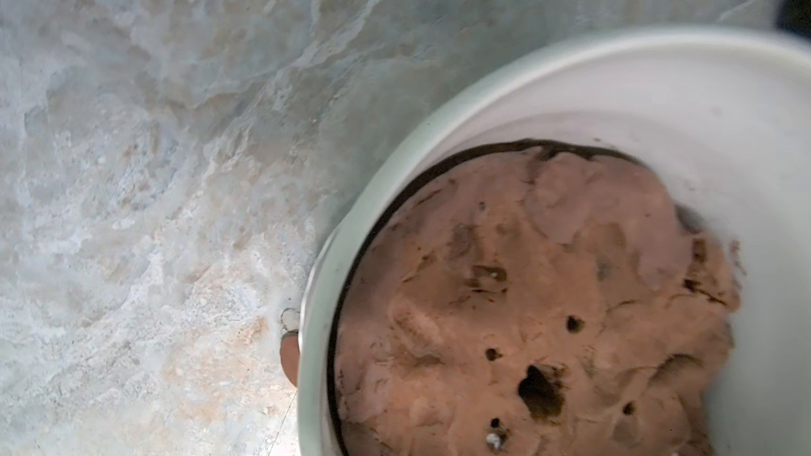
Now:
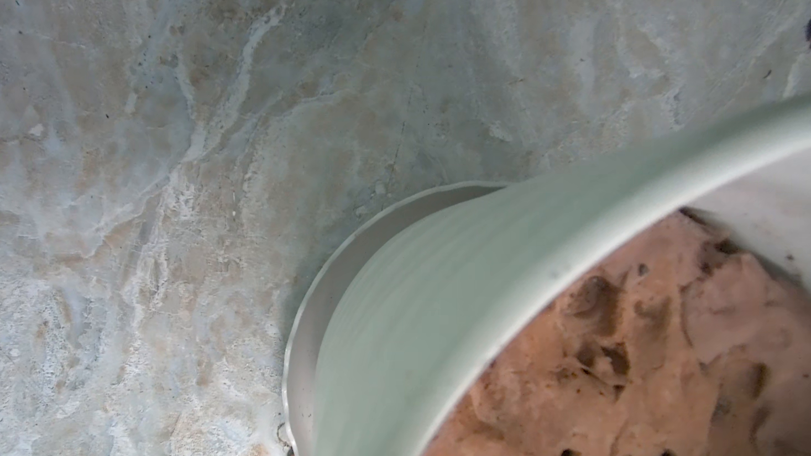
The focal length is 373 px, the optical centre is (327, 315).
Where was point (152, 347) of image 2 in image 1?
[210, 200]
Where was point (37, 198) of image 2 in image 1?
[170, 48]
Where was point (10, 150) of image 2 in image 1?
[165, 4]
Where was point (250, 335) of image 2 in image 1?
[290, 223]
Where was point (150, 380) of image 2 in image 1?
[198, 227]
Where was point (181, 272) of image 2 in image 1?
[256, 150]
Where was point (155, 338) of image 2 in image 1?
[215, 194]
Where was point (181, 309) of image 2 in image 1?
[244, 179]
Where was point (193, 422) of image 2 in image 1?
[218, 276]
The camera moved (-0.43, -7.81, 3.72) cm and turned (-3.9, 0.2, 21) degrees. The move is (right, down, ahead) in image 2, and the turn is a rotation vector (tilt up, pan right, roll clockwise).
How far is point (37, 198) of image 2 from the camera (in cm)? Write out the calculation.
Match in image 1: (170, 48)
Lens distortion: small, but non-square pixels can throw off triangulation
Depth ≈ 21.0 cm
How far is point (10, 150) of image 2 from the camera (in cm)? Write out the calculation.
Match in image 1: (165, 4)
Lens distortion: small, but non-square pixels can throw off triangulation
Depth ≈ 20.5 cm
